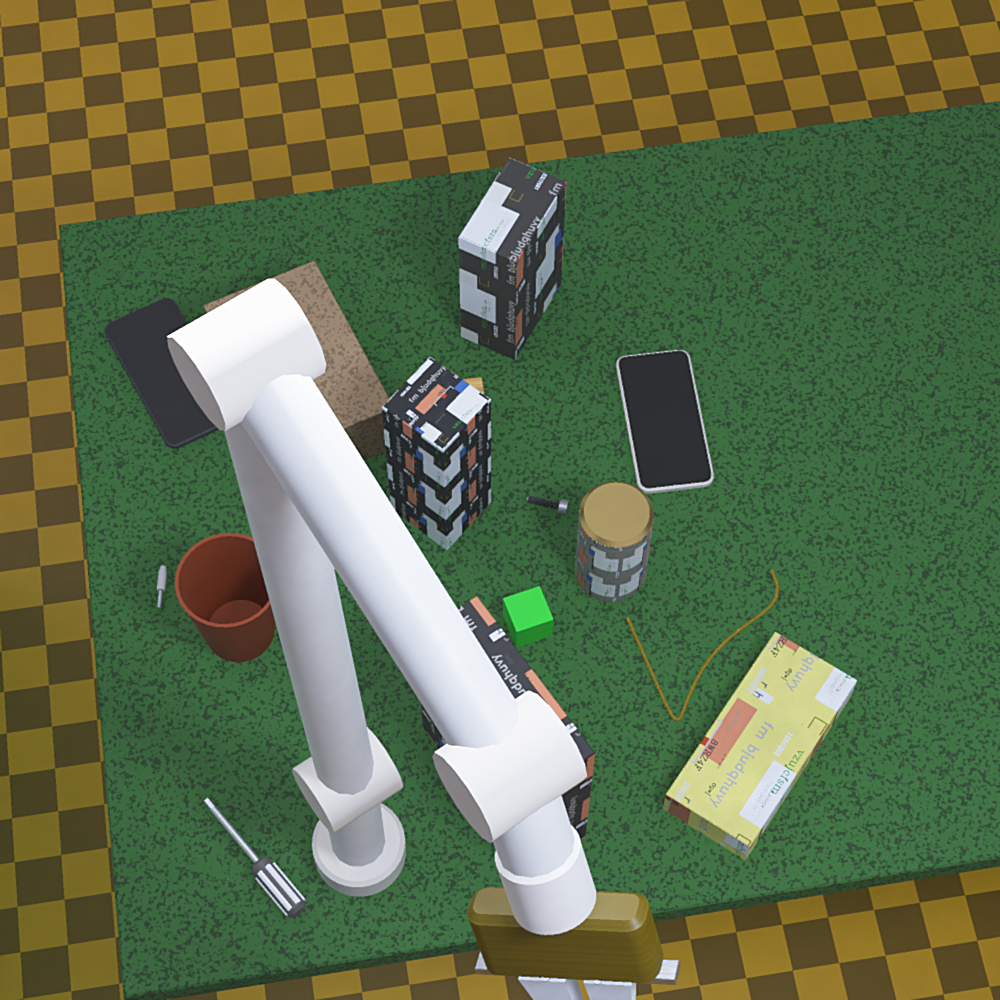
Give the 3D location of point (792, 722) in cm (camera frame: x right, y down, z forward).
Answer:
(25.7, 19.5, 190.1)

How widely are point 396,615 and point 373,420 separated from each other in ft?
2.684

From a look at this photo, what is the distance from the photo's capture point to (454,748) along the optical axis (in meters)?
1.222

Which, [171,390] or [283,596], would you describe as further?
[171,390]

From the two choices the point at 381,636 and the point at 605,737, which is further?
the point at 605,737

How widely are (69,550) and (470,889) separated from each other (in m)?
1.116

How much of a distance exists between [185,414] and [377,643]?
30.3 cm

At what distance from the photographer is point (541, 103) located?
3.149m

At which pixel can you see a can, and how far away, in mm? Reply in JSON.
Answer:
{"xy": [613, 540], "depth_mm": 1890}

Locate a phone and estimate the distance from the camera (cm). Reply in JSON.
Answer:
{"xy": [158, 371], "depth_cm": 210.1}

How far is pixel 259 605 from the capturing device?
1990mm

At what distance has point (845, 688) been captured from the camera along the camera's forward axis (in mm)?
1916

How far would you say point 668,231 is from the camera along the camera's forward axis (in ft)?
7.179

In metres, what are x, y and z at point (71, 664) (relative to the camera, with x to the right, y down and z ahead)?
(-0.542, 0.208, 2.738)

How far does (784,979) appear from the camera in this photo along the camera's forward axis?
2554mm

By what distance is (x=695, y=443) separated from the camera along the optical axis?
2066mm

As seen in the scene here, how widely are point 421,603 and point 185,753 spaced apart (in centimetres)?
77.8

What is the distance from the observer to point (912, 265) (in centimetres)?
217.0

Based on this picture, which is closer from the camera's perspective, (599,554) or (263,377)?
(263,377)
